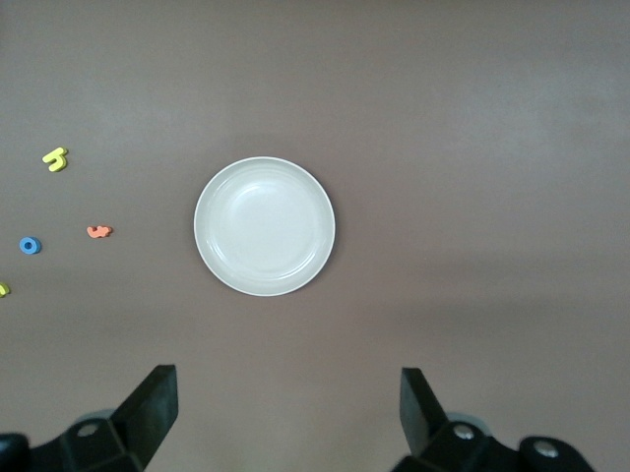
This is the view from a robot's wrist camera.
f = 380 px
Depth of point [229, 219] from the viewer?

21.7 in

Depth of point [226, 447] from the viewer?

24.4 in

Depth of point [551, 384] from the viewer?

23.5 in

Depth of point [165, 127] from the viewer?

21.1 in

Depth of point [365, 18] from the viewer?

20.2 in

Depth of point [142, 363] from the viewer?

23.4 in

